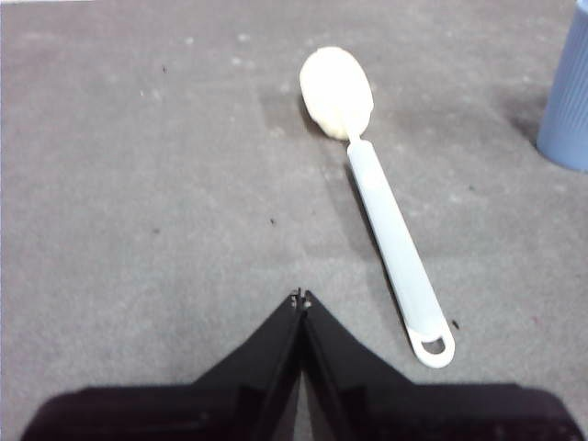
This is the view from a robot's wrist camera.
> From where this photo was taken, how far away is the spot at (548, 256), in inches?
9.9 in
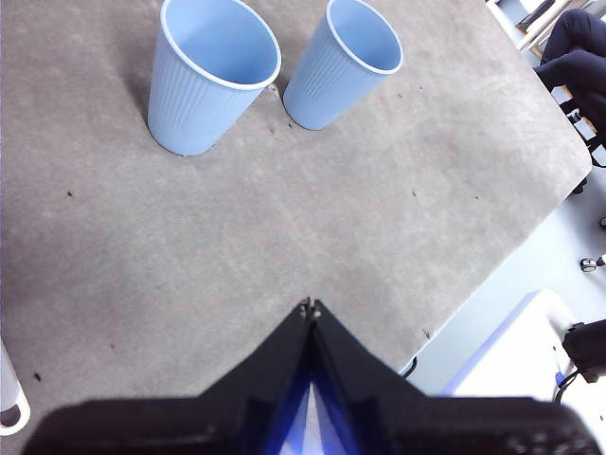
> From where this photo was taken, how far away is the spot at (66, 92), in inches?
12.9 in
